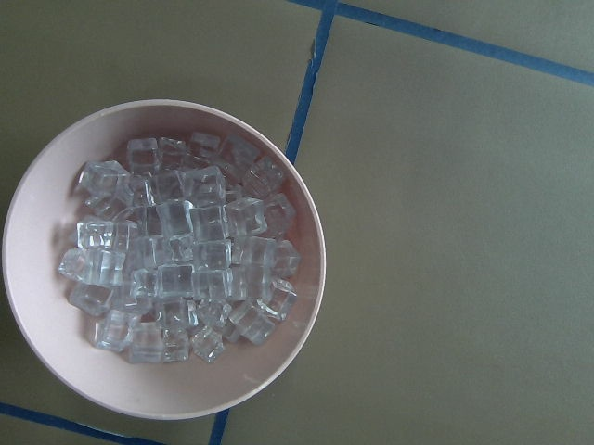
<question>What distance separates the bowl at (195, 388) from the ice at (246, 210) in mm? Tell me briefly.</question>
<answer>About 132 millimeters apart.</answer>
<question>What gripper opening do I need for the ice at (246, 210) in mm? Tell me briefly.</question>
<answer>About 24 millimeters, judging by the image.</answer>
